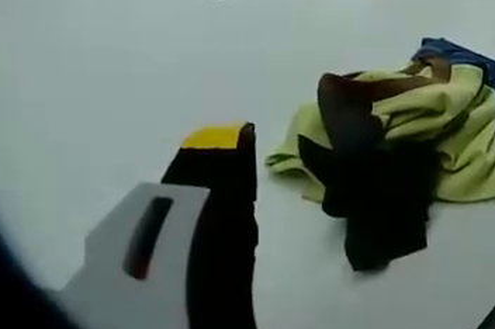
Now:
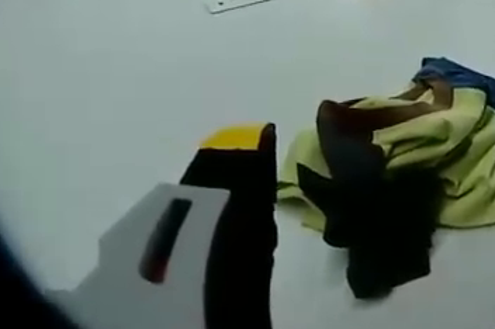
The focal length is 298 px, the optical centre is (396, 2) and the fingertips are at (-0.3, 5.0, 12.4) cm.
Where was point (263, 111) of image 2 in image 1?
[257, 103]
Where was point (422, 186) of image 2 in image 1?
[420, 159]
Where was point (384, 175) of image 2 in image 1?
[383, 145]
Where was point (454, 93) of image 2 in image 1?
[452, 69]
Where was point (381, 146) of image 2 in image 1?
[380, 117]
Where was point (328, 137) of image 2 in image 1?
[328, 108]
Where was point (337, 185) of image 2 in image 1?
[337, 156]
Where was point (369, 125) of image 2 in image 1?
[368, 97]
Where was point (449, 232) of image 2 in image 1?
[445, 206]
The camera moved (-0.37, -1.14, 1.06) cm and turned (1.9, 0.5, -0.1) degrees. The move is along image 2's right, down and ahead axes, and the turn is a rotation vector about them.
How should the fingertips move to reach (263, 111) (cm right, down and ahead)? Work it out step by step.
Same point in image 1: (257, 103)
Lens distortion: too large to triangulate
Depth by eye ≈ 28.6 cm
Right of the camera ≈ -14.5 cm
Down from the camera ≈ 12.0 cm
Offset = (right, down, depth) - fingertips = (-14.5, 12.0, 28.6) - (-0.3, 5.0, 12.4) = (-14.2, 7.0, 16.2) cm
Would the fingertips close on that exact spot? no
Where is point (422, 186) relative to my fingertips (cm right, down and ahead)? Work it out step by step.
Same point in image 1: (420, 159)
Lens distortion: too large to triangulate
Depth by eye ≈ 20.1 cm
Right of the camera ≈ 2.0 cm
Down from the camera ≈ 14.5 cm
Offset = (right, down, depth) - fingertips = (2.0, 14.5, 20.1) - (-0.3, 5.0, 12.4) = (2.3, 9.5, 7.7) cm
Would the fingertips close on that exact spot? no
